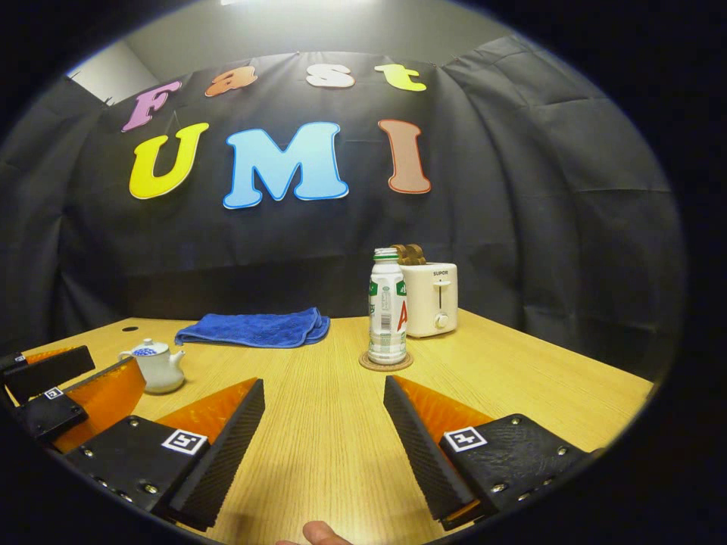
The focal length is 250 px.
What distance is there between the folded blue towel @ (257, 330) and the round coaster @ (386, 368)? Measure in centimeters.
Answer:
29.2 cm
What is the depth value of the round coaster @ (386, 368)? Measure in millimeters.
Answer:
345 mm
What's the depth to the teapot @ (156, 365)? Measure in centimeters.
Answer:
19.9 cm
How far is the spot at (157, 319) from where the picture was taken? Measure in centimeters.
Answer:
55.4 cm
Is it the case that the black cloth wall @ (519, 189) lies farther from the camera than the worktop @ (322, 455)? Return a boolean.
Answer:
true
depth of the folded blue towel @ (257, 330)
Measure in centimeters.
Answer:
47.0 cm
